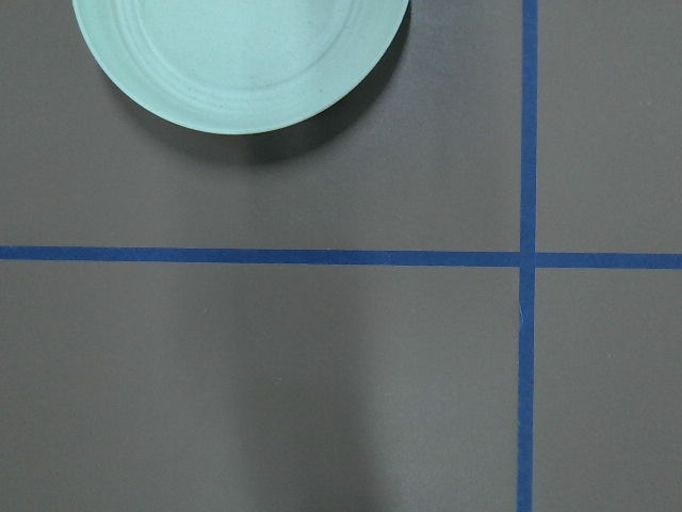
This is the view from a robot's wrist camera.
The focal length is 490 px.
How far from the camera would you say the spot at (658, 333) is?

32.4 cm

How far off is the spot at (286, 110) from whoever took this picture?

32.7 cm

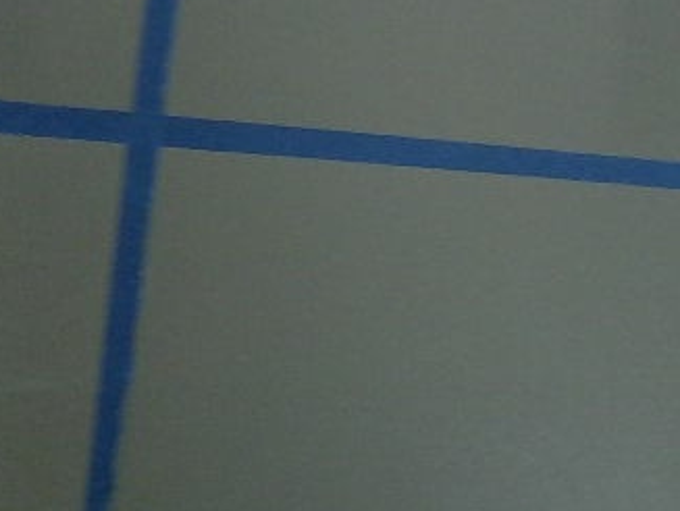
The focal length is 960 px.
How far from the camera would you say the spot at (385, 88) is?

31.7 cm

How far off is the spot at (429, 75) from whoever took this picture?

31.9 cm

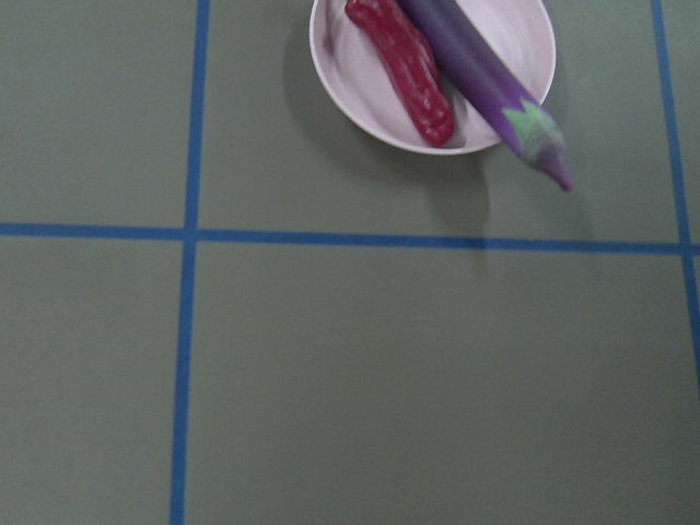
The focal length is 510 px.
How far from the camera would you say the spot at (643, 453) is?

38.6 cm

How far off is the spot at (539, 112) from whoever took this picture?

35.9 cm

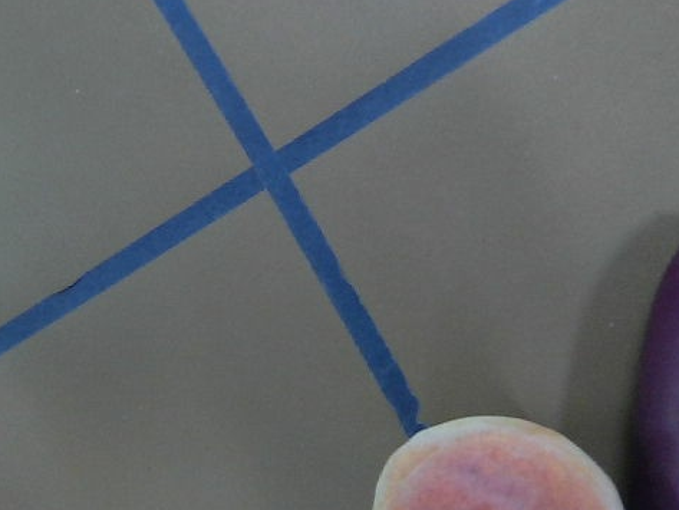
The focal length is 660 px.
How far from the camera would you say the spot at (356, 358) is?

23.9 cm

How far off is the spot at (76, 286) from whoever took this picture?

25.9 cm

